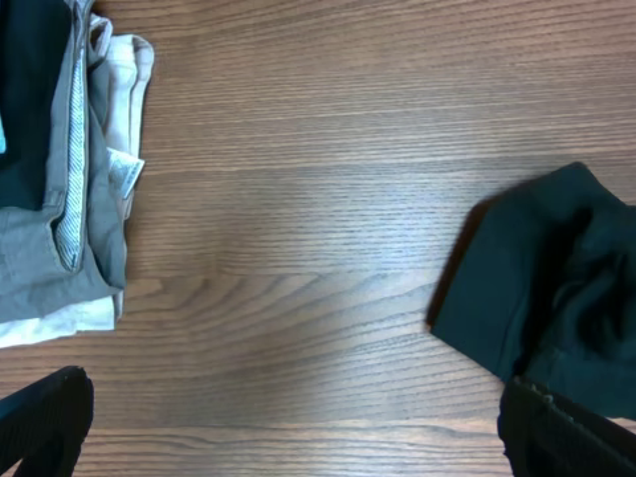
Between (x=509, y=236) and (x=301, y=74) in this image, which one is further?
(x=301, y=74)

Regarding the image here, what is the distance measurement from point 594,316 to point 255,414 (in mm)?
273

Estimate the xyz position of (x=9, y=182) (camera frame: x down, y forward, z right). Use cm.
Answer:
(-3.5, 25.4, -18.9)

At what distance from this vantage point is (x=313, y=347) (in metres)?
0.36

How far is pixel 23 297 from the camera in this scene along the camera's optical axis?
0.28 m

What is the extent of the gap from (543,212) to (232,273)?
25.5cm

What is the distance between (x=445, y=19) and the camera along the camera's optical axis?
1.225ft

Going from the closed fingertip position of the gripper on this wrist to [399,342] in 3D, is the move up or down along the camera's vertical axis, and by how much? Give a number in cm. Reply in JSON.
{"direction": "down", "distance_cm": 5.2}

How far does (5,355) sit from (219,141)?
25.8cm

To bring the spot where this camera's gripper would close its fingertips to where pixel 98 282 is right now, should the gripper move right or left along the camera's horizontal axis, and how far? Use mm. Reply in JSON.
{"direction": "left", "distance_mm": 142}

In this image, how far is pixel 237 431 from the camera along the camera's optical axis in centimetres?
35.1

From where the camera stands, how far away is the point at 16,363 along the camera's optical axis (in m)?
0.35

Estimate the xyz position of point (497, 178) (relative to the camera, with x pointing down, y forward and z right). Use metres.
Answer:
(-0.050, 0.366, 0.150)

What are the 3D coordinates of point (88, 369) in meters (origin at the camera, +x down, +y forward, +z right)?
(0.110, 0.351, -0.194)

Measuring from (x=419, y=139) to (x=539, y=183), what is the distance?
0.336 feet

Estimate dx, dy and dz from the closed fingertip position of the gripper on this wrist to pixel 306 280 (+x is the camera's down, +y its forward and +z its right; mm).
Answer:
(1, 264, -4)

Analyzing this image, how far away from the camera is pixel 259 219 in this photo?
1.184 feet

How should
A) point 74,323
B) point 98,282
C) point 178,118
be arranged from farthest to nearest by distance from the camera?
point 178,118 > point 74,323 > point 98,282

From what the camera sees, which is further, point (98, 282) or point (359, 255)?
point (359, 255)

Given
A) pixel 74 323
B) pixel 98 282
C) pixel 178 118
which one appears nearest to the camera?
pixel 98 282

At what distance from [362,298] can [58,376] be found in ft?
0.95

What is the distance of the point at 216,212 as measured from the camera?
36.1 cm

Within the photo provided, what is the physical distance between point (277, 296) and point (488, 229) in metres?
0.18

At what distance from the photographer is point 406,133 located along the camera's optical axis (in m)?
0.37

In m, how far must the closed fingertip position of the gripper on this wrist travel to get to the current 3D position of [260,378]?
0.27

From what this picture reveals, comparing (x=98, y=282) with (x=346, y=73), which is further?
(x=346, y=73)

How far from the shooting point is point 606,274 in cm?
32.7
